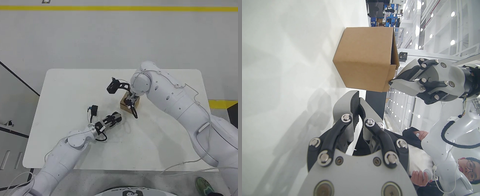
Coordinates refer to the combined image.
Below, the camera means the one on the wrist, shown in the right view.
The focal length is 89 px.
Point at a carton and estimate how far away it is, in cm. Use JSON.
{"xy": [364, 61], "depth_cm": 12.1}
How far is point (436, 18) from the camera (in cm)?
382.6
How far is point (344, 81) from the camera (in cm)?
17.4
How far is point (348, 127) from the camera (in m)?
0.081
